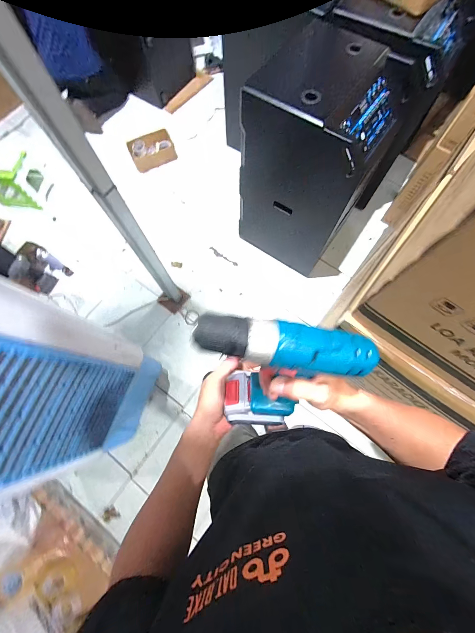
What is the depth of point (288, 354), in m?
0.25
